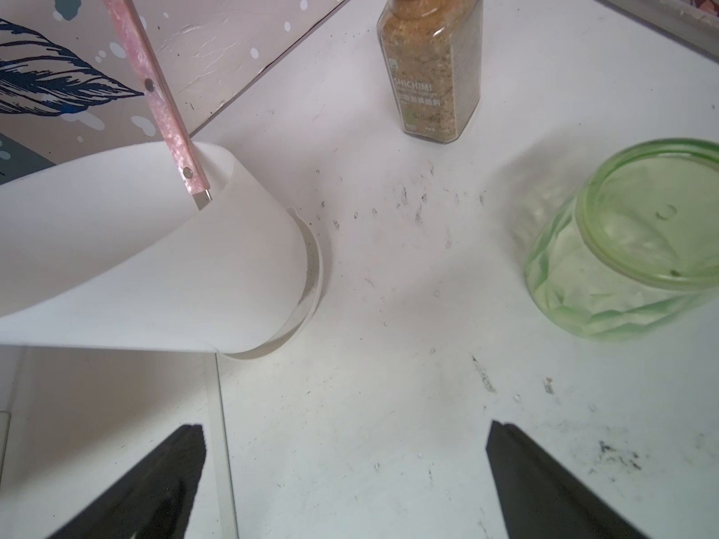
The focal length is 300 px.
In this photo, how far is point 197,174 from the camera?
0.573 ft

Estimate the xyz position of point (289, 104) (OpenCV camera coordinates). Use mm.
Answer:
(-76, -165, 319)

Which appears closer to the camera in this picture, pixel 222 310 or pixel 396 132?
pixel 222 310

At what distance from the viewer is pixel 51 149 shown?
1.143ft

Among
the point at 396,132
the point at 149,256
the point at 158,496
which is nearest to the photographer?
the point at 158,496

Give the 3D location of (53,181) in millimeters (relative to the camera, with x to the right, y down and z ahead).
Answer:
(-165, -44, 153)

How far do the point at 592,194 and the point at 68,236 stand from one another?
25.6cm

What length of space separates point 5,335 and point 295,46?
37.4cm

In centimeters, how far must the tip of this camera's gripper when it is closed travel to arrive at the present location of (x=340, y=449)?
12.2

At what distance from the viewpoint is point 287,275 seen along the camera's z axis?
0.182 meters

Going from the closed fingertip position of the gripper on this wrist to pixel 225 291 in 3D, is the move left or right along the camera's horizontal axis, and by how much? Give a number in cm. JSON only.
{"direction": "left", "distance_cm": 5.9}

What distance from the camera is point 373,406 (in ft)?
0.665

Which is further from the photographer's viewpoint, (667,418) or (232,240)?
(667,418)

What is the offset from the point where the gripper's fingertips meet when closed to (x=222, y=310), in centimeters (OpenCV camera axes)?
(-6.3, -3.1, 4.9)

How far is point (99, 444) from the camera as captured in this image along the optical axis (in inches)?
10.46

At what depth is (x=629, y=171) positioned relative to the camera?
126mm

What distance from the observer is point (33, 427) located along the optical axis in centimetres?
29.9

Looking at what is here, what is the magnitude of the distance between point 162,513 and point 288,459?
14.6cm

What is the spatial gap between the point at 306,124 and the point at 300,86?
5.3cm

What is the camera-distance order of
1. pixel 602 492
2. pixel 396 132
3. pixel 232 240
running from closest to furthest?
pixel 232 240 < pixel 602 492 < pixel 396 132

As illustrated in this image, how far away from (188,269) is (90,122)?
387 millimetres

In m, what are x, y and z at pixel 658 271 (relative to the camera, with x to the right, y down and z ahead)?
(0.105, 0.001, 0.112)

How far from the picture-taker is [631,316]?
13.8cm

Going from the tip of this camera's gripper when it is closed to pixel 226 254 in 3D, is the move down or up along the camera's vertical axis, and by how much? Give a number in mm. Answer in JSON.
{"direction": "up", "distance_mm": 56}

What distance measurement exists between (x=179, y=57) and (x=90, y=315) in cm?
37.5

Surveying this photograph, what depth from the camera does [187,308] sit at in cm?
12.7
